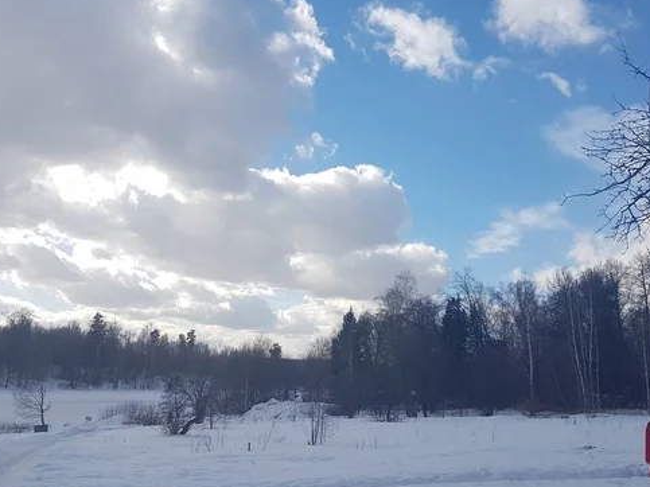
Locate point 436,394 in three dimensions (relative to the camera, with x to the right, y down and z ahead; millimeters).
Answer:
(9603, 13014, 61028)

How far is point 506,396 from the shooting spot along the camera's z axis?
59509 mm

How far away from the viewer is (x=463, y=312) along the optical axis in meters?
69.2

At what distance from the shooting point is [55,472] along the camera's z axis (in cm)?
1844

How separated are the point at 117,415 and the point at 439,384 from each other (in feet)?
88.7

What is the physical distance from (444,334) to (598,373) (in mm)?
15974

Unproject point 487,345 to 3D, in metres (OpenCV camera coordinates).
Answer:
(15.41, 9.61, 67.10)

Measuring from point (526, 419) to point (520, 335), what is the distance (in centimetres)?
2100

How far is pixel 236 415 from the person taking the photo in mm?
61073

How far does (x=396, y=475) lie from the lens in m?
17.1

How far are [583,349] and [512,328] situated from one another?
519 inches

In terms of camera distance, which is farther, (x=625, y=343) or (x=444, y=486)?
(x=625, y=343)

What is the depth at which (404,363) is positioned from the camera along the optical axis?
58907 millimetres

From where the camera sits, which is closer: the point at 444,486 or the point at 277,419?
the point at 444,486

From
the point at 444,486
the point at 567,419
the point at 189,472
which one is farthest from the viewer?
the point at 567,419

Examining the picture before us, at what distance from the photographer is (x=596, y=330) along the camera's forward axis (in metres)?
56.5

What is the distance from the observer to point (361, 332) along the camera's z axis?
71992mm

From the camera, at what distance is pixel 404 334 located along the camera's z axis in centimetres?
6212

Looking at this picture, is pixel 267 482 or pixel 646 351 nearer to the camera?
pixel 267 482

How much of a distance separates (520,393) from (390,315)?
1308cm

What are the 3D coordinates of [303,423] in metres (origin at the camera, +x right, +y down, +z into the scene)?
(-1.36, 11.34, 44.77)

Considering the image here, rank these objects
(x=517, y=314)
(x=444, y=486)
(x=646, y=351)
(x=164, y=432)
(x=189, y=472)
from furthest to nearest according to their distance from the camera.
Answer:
(x=517, y=314)
(x=646, y=351)
(x=164, y=432)
(x=189, y=472)
(x=444, y=486)

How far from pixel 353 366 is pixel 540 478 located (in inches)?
1869
